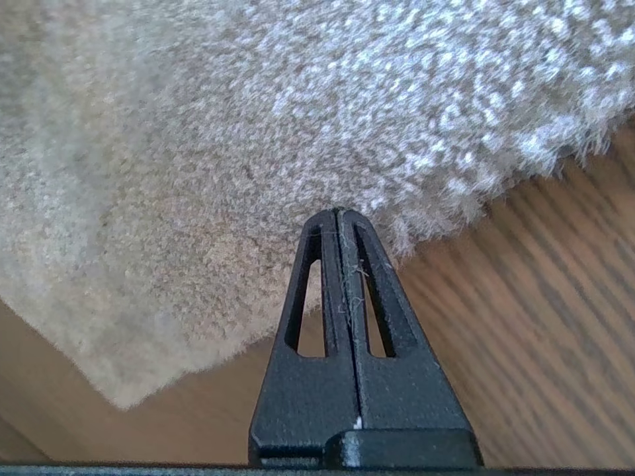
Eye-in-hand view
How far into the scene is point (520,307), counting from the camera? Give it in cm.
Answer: 12.5
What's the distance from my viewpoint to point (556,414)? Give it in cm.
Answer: 14.2
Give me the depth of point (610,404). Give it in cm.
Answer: 13.0
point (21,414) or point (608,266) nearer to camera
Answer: point (608,266)
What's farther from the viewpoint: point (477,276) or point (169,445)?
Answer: point (169,445)
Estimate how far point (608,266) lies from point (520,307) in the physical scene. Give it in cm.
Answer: 2.5
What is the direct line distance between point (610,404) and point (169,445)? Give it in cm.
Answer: 31.6
